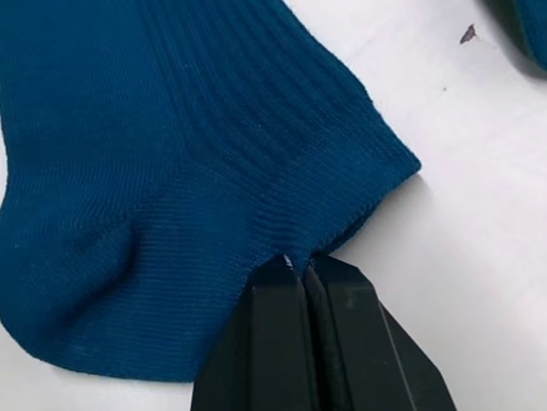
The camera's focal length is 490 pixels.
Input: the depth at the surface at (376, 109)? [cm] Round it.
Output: 12 cm.
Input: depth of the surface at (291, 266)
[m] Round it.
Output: 0.09 m.
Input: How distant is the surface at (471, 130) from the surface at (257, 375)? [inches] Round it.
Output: 4 in.
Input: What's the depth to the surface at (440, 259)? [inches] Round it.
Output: 4 in.
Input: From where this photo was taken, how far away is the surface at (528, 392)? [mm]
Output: 102 mm.
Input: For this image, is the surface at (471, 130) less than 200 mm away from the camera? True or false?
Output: True.
